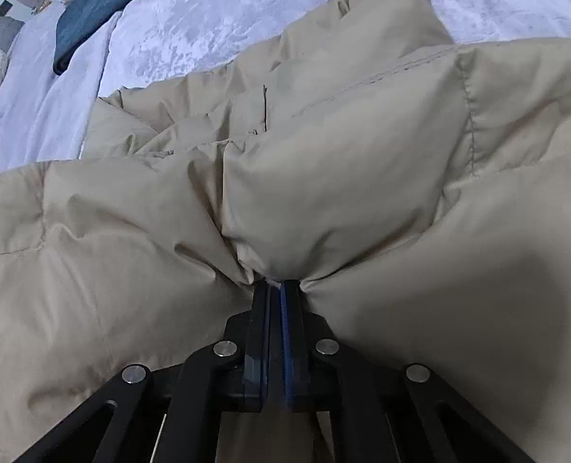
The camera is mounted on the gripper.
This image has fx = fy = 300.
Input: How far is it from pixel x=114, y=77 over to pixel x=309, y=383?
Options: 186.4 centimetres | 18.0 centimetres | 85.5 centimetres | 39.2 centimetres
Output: 39.2 centimetres
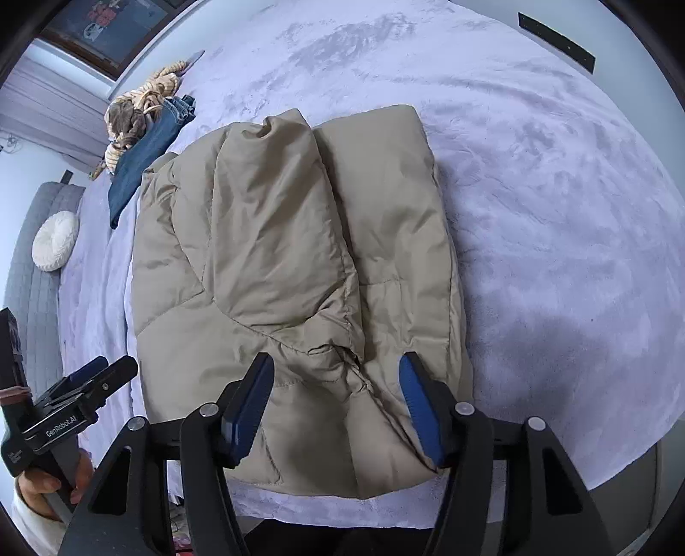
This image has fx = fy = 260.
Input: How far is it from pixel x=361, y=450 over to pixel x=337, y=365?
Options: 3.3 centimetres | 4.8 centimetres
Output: 4.8 centimetres
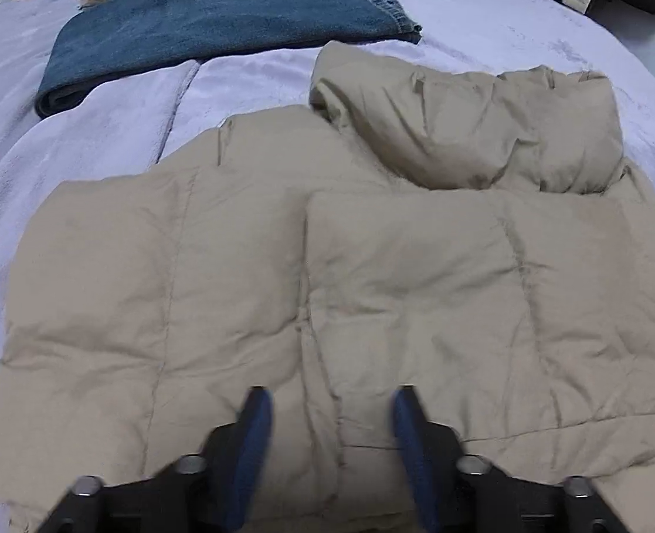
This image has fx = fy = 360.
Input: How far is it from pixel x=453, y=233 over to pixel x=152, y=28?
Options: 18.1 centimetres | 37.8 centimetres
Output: 37.8 centimetres
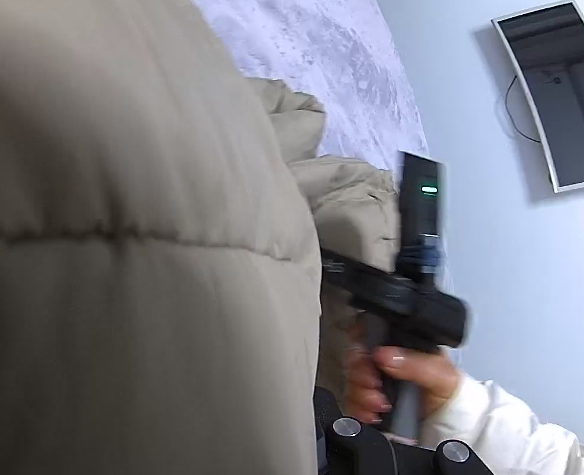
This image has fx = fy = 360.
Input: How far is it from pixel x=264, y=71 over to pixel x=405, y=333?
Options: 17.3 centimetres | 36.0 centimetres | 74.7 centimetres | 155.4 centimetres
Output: 36.0 centimetres
